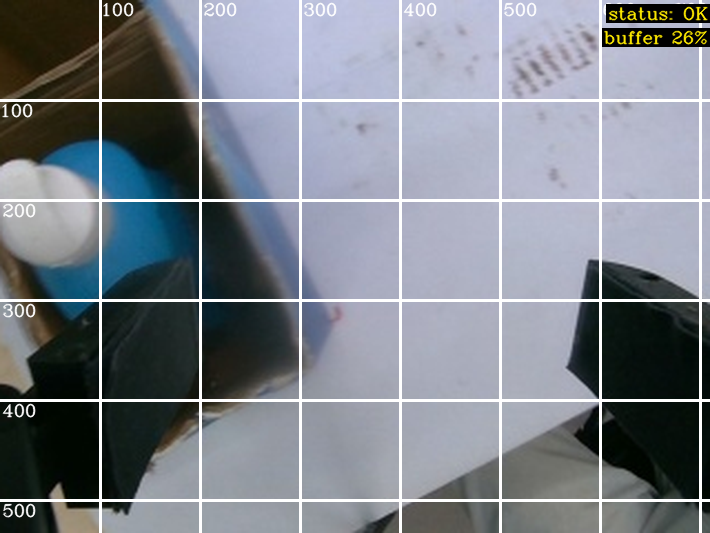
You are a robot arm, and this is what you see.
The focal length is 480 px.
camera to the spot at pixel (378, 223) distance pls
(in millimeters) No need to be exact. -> Roughly 346 millimeters.
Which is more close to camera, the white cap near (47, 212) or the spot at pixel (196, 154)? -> The white cap near (47, 212).
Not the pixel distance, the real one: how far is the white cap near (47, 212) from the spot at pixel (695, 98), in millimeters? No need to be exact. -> Roughly 418 millimeters.
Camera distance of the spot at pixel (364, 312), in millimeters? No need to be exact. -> Roughly 344 millimeters.
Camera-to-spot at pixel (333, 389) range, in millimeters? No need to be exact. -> Roughly 342 millimeters.
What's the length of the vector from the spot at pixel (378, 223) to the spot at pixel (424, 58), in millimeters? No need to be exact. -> Roughly 125 millimeters.
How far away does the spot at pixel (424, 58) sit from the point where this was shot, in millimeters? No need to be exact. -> Roughly 350 millimeters.
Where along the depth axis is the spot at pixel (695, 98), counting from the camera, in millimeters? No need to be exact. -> Roughly 357 millimeters.
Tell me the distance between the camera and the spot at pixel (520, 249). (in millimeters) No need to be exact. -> Roughly 350 millimeters.
